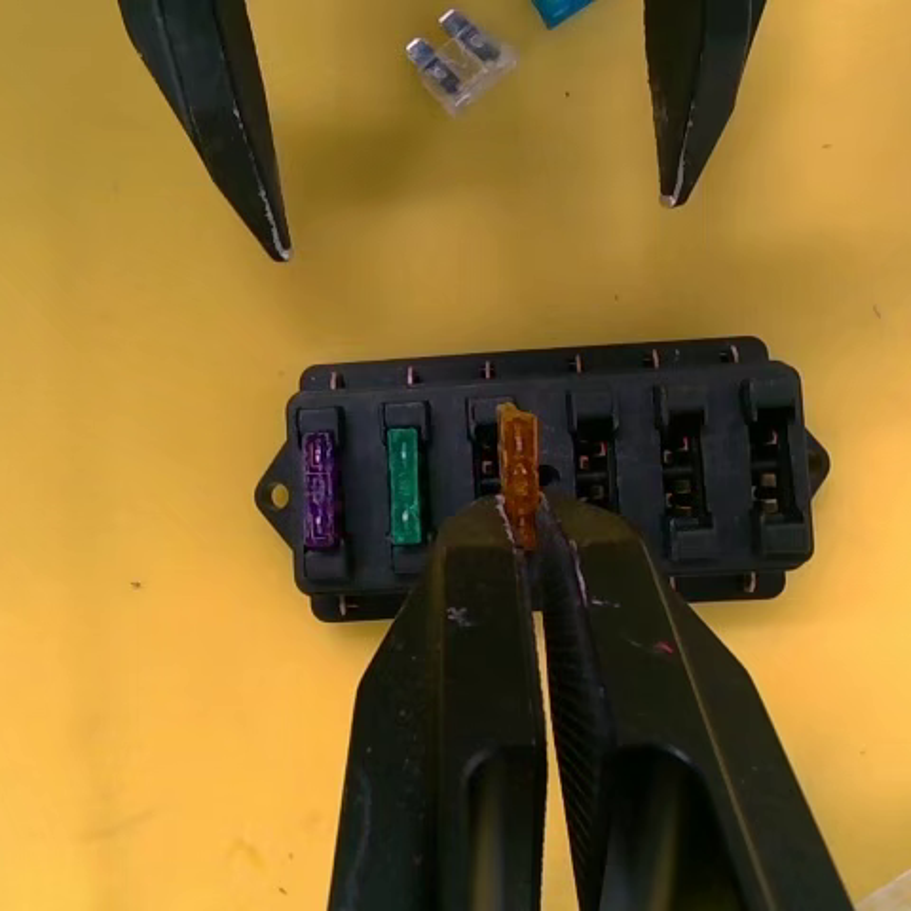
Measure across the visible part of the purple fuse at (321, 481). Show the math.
Physical span ≈ 2.0 cm
Endpoints: (321, 431), (321, 549)
Apparent span = 549 - 431 = 118 px
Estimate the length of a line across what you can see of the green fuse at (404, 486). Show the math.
Physical span ≈ 1.9 cm
Endpoints: (402, 429), (407, 543)
Apparent span = √((407 - 402)² + (543 - 429)²) = 114 px
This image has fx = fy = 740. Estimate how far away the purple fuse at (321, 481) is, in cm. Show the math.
Distance = focal length · physical span / apparent span = 740 · 2.0 / 118 = 12.5 cm
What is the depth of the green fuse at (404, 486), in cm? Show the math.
Distance = focal length · physical span / apparent span = 740 · 1.9 / 114 = 12.3 cm
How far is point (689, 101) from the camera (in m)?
0.120
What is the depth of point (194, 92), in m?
0.113
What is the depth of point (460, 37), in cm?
15.8
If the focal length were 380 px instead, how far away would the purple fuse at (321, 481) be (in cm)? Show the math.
Distance = focal length · physical span / apparent span = 380 · 2.0 / 118 = 6.4 cm
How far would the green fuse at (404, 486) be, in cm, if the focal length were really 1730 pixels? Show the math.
Distance = focal length · physical span / apparent span = 1730 · 1.9 / 114 = 28.8 cm
